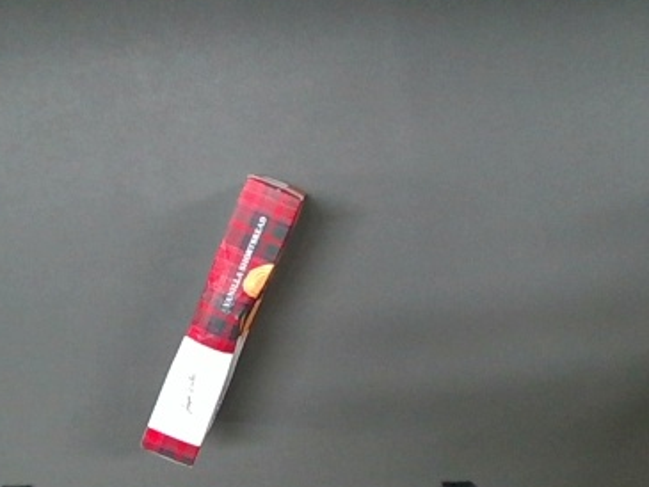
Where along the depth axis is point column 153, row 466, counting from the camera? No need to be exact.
0.58 metres
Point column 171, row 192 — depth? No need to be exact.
0.55 metres
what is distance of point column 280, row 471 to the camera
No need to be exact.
0.57 metres
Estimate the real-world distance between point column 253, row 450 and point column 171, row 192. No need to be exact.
0.22 metres
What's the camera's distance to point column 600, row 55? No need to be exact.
0.55 metres
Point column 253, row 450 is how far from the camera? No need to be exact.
0.57 metres
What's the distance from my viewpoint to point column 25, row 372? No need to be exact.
0.56 metres
